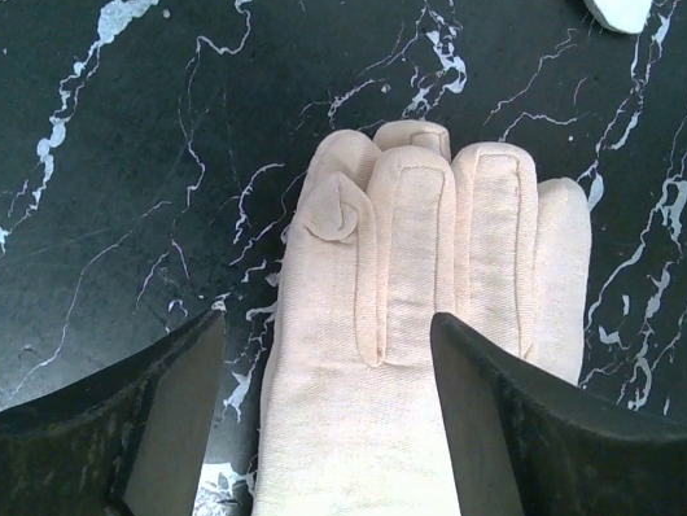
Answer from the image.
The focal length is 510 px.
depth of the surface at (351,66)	22.9 cm
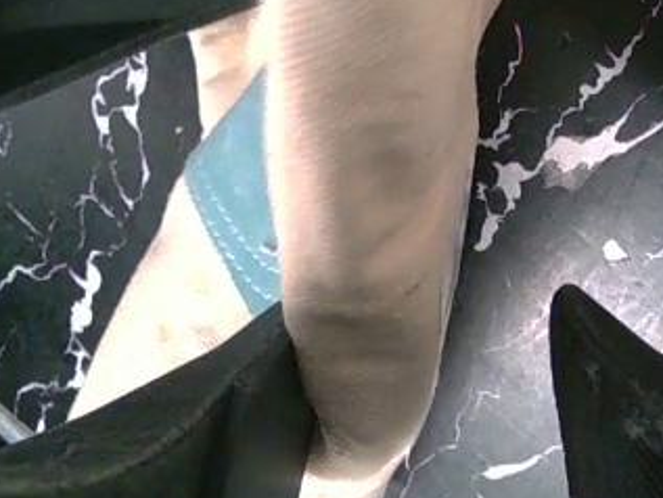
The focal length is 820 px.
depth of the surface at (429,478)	24.5 cm
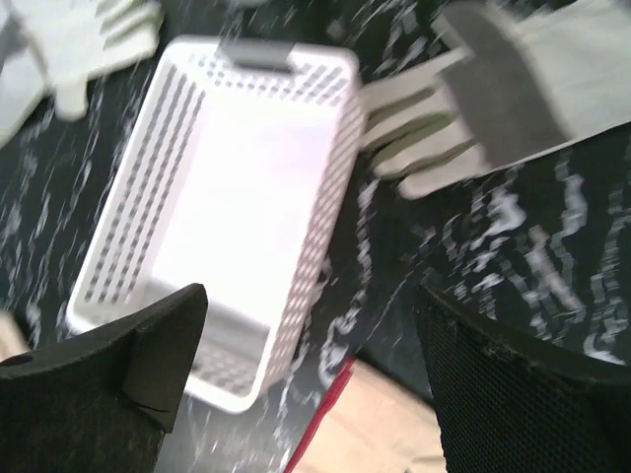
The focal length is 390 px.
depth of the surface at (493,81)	36.4 cm
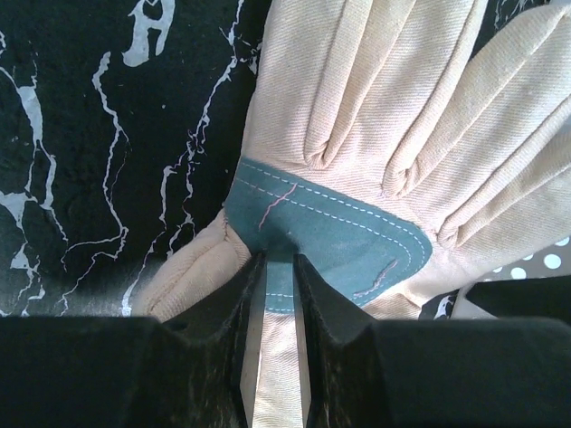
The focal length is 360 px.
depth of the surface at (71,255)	12.8 cm
